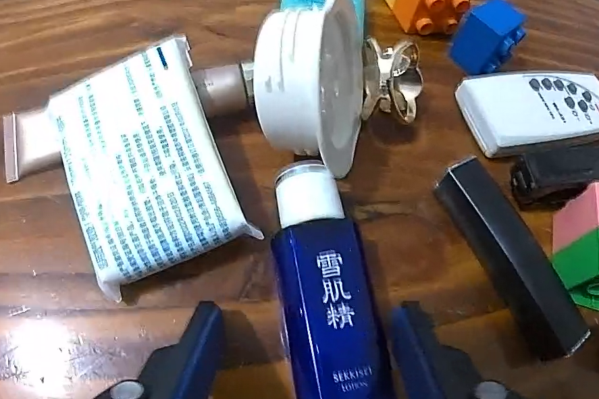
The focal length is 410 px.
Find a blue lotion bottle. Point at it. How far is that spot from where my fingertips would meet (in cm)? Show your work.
Where the fingertips would meet: pixel (302, 313), depth ≈ 13.1 cm
Blue lotion bottle: pixel (335, 314), depth ≈ 11.1 cm
Forward = object depth - fingertip depth = 11.1 - 13.1 = -2.0 cm
Right of the fingertips ≈ 0.9 cm
Down from the fingertips ≈ -0.5 cm
Distance = sqrt(forward^2 + right^2 + down^2) = sqrt((-2.0)^2 + 0.9^2 + (-0.5)^2) = 2.2 cm
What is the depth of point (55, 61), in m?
0.166
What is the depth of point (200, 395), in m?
0.088
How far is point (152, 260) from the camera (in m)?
0.117
